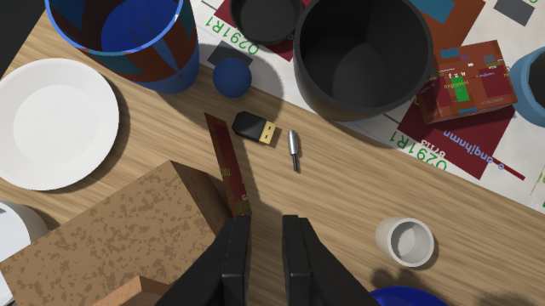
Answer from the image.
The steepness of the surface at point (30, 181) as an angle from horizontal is 22 degrees.
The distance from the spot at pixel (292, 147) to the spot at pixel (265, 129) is 1.3 inches.
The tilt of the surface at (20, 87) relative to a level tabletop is 20 degrees.
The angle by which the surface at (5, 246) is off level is 0 degrees.
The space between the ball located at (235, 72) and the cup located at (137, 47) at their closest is 0.6 inches.
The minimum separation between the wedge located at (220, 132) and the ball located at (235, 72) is 0.9 inches.
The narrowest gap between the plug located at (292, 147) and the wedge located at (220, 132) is 2.1 inches.
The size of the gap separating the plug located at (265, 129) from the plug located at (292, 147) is 0.5 inches.
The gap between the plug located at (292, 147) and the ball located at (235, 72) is 2.3 inches.
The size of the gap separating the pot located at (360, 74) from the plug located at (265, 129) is 1.5 inches.
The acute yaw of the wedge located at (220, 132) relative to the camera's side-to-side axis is 73 degrees.
